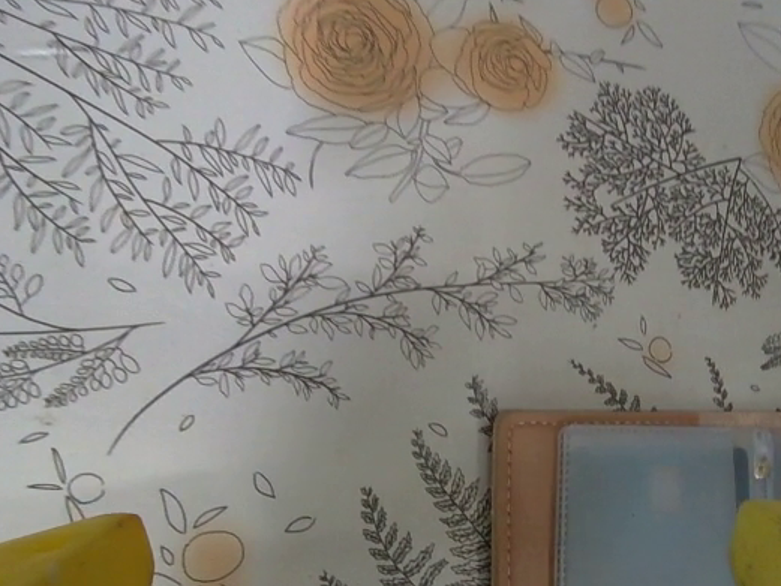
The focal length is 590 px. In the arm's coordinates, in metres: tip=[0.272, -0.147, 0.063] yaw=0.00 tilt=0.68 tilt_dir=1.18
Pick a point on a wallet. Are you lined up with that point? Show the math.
Wallet: at (613, 502)
Spot straight below the gripper: (380, 500)
Error right in the picture ≈ 0.061 m
Error up in the picture ≈ -0.003 m
Picture right, in the arm's axes = (cos(yaw), sin(yaw)) = (cos(0.00), sin(0.00)) = (1.000, 0.000)
Picture up, in the arm's axes = (-sin(yaw), cos(yaw)) = (0.000, 1.000)
Move = error right · picture right + error up · picture up = 0.061 · (1.000, 0.000) + (-0.003) · (0.000, 1.000) = (0.061, -0.003) m
Goal = tip + move = (0.272, -0.147) + (0.061, -0.003) = (0.333, -0.150) m
Distance to move = √(0.061² + (-0.003)²) = 0.061 m
Lined up (within 0.02 m)? 0.061 ≥ 0.02, so no
